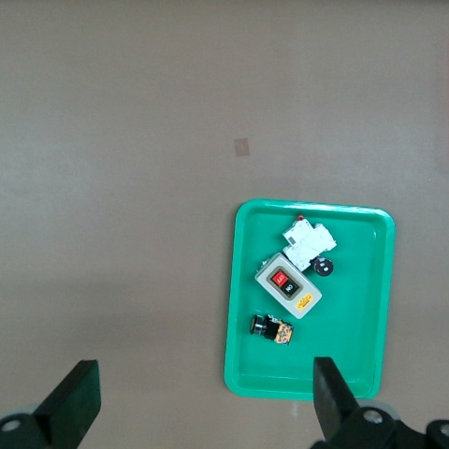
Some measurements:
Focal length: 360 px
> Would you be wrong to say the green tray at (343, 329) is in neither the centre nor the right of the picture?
yes
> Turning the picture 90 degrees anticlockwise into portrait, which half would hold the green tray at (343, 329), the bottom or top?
top
